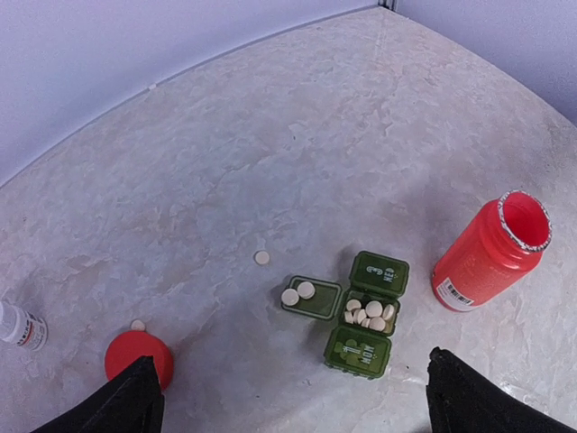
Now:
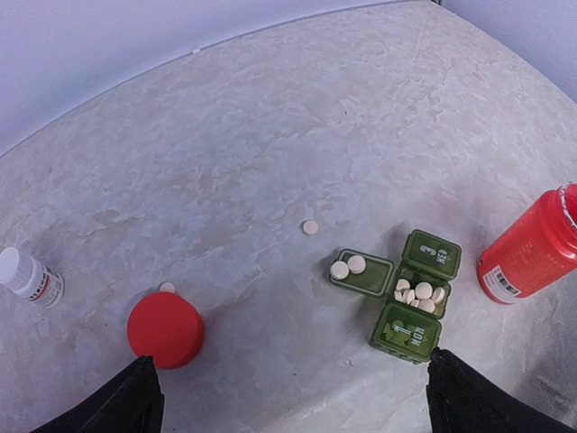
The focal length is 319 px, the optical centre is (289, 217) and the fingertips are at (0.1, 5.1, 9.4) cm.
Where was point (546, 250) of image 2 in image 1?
[488, 263]
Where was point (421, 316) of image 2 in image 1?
[370, 335]
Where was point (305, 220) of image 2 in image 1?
[258, 251]
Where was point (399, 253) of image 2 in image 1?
[347, 276]
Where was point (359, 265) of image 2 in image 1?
[308, 291]
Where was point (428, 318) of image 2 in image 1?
[378, 337]
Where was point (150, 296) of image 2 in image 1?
[122, 334]
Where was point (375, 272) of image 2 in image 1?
[324, 296]
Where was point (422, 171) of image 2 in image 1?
[371, 189]
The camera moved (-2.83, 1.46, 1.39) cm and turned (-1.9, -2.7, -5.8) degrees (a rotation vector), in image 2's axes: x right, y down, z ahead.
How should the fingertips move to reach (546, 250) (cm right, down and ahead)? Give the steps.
In image 1: (488, 263)
Lens distortion: too large to triangulate
Depth ≈ 14.5 cm
Right of the camera ≈ 15.2 cm
Down from the camera ≈ 2.0 cm
From the fingertips = (right, down, depth) − fingertips = (15.2, 2.0, 14.5) − (0.1, 5.1, 9.4) = (15.1, -3.1, 5.1) cm
Would closing now pinch that exact spot? no
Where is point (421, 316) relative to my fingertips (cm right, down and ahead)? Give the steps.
In image 1: (370, 335)
Lens distortion: too large to triangulate
Depth ≈ 18.3 cm
Right of the camera ≈ 8.3 cm
Down from the camera ≈ 6.2 cm
From the fingertips = (right, down, depth) − fingertips = (8.3, 6.2, 18.3) − (0.1, 5.1, 9.4) = (8.2, 1.1, 8.9) cm
Would closing now pinch that exact spot? no
